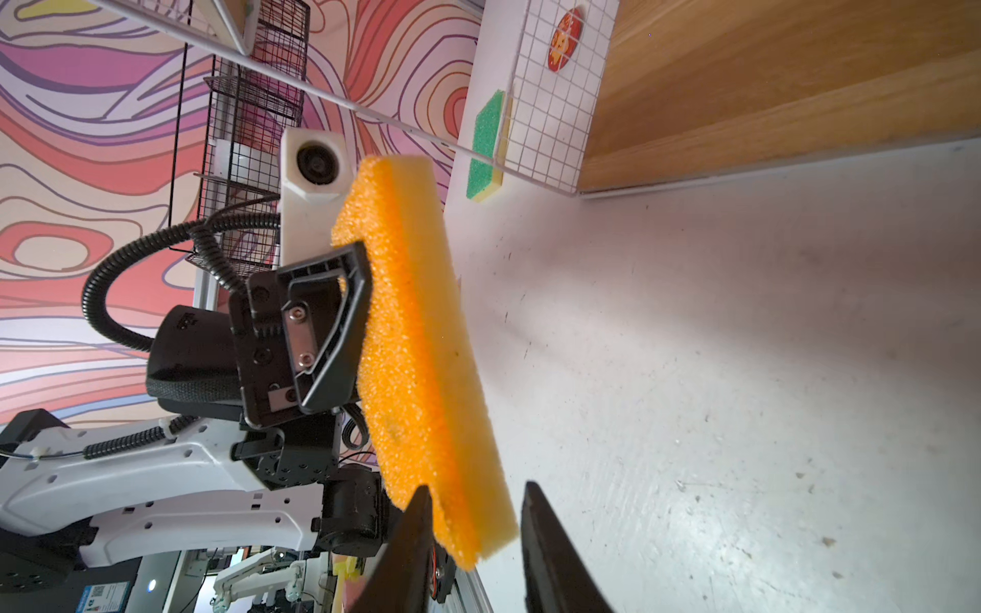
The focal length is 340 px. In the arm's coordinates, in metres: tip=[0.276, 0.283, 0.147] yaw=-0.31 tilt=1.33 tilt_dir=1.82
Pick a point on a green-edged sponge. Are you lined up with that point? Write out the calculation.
Green-edged sponge: pixel (485, 177)
Going straight down, the gripper lands at: (486, 502)
Error right in the image ~ -0.175 m
Error up in the image ~ 0.346 m
Image right, in the arm's axes = (cos(yaw), sin(yaw)) = (cos(-0.31), sin(-0.31)) = (0.952, -0.305)
Image up, in the arm's axes = (-sin(yaw), cos(yaw)) = (0.305, 0.952)
Move = error right * image right + error up * image up = -0.175 * (0.952, -0.305) + 0.346 * (0.305, 0.952) = (-0.061, 0.383) m
New position = tip + move = (0.276, 0.283) + (-0.061, 0.383) = (0.215, 0.666) m
Distance to move = sqrt((-0.061)**2 + 0.383**2) = 0.388 m
Lined up (within 0.02 m)? 0.388 >= 0.02, so no
